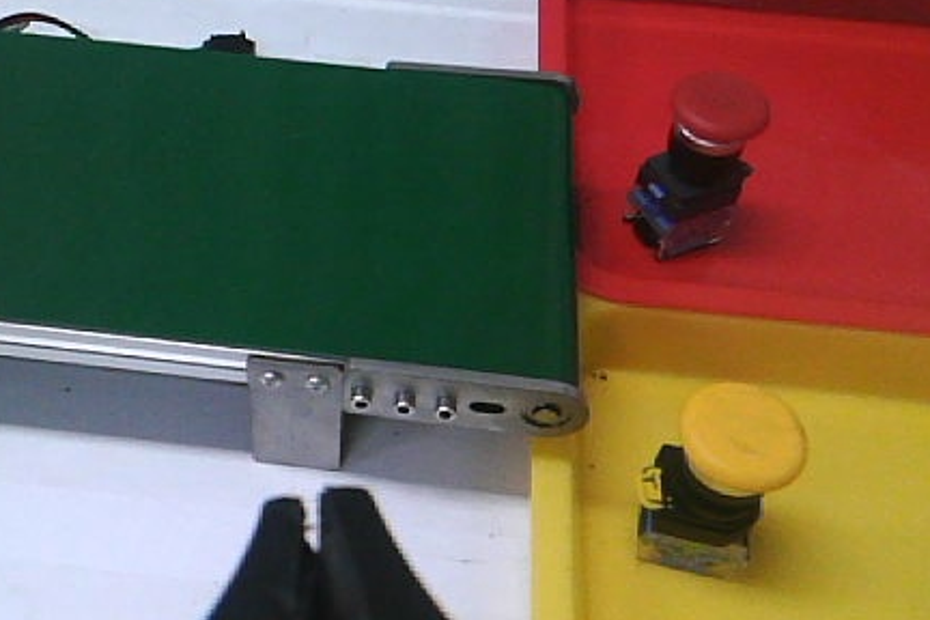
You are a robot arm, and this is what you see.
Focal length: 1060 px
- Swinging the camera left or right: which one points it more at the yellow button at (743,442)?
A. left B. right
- B.
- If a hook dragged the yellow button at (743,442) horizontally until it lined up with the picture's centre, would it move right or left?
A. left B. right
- A.
